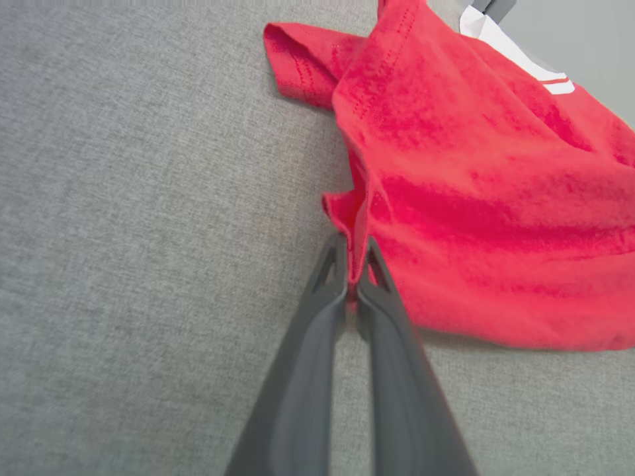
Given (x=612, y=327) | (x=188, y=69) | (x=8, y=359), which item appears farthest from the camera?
(x=612, y=327)

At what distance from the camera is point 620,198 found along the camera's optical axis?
0.17 metres

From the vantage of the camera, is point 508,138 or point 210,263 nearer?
point 210,263

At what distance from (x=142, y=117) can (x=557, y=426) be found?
0.24 meters

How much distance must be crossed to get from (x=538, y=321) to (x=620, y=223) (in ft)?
0.30

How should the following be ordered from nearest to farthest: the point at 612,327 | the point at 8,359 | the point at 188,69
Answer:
the point at 8,359 < the point at 188,69 < the point at 612,327

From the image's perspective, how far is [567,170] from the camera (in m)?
0.16

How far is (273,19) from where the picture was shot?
0.18 meters

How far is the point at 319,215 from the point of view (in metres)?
0.14

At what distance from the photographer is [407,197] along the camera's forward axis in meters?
0.15

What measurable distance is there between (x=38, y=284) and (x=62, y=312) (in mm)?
12

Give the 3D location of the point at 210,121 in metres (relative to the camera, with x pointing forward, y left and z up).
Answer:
(0.143, 0.047, 0.051)

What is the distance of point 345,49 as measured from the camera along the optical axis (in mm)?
162

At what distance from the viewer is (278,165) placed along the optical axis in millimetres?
146

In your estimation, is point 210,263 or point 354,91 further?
point 354,91

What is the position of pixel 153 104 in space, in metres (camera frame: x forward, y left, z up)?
(0.137, 0.069, 0.056)

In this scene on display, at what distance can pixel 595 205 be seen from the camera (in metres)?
0.17

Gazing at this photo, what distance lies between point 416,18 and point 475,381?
0.18 metres

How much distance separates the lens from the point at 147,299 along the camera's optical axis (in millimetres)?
115

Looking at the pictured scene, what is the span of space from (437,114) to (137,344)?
0.16 metres

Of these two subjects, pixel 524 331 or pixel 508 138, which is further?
pixel 508 138

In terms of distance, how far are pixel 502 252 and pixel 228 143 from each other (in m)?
0.15

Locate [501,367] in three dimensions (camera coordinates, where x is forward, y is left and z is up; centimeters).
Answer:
(15.2, -9.0, -6.4)
